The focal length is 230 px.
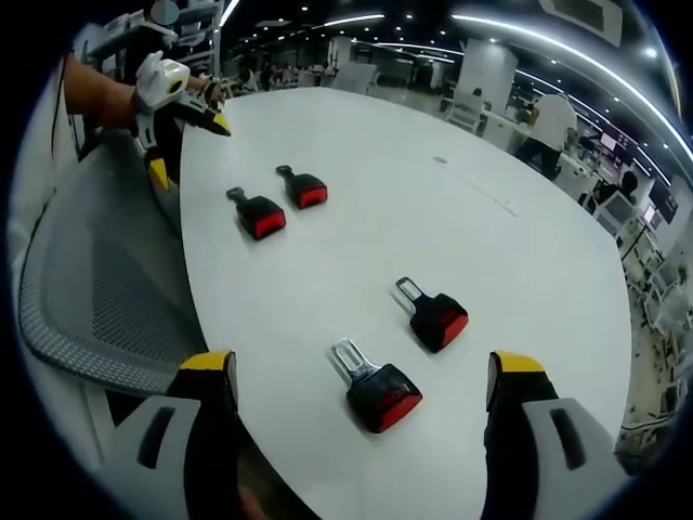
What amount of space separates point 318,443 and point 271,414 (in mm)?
48

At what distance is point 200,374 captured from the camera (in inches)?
2.46

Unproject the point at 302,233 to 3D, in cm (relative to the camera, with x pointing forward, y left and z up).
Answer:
(31.7, 7.2, 3.5)

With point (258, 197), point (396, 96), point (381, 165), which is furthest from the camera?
point (396, 96)

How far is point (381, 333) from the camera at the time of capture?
22.7 cm

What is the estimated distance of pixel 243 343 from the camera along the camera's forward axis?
0.198 m

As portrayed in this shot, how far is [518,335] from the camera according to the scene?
0.766 ft

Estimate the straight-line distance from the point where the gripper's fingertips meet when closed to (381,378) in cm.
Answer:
5.8

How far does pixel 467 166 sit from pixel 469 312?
1.825 ft

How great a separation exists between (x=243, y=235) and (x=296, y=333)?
17.0 cm

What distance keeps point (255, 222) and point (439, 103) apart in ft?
13.323

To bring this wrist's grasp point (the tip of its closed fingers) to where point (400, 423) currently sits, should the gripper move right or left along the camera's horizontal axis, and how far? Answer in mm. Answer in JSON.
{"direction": "right", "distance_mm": 37}

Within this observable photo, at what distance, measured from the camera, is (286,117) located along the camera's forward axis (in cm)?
71.1

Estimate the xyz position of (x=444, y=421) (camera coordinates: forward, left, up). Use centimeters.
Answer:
(16.3, -8.5, -15.4)

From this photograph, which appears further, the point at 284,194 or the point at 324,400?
the point at 284,194

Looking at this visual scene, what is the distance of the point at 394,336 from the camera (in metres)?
0.226

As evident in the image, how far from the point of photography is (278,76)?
326.2cm

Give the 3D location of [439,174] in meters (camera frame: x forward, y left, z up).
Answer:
(0.525, -0.216, 0.211)

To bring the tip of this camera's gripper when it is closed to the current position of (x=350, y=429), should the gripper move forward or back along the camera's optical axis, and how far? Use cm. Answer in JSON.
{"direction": "forward", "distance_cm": 3.1}

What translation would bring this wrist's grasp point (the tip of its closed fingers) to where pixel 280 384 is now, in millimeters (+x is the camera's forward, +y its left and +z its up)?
(52, 69, -52)

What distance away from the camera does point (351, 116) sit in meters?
0.765

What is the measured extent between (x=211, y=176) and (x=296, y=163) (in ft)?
0.630

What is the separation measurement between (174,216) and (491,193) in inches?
28.53

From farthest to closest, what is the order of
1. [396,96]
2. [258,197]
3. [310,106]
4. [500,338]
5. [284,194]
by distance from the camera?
[396,96]
[310,106]
[284,194]
[258,197]
[500,338]

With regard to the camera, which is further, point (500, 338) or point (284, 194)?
point (284, 194)

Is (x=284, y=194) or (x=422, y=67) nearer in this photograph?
(x=284, y=194)

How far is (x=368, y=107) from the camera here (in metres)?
0.928
